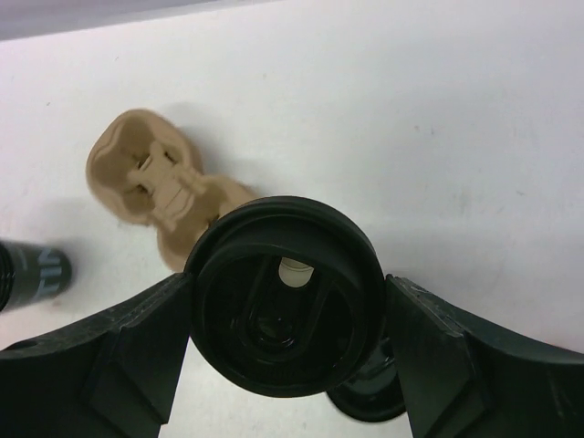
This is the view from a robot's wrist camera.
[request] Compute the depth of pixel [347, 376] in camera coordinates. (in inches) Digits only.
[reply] 5.7
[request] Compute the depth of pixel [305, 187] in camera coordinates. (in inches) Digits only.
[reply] 15.5
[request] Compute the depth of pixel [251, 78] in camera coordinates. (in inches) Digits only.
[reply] 16.3
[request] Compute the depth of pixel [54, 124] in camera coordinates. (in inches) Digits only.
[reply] 17.9
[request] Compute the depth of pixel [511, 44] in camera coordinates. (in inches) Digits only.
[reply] 14.5
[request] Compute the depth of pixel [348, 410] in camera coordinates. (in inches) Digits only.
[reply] 11.7
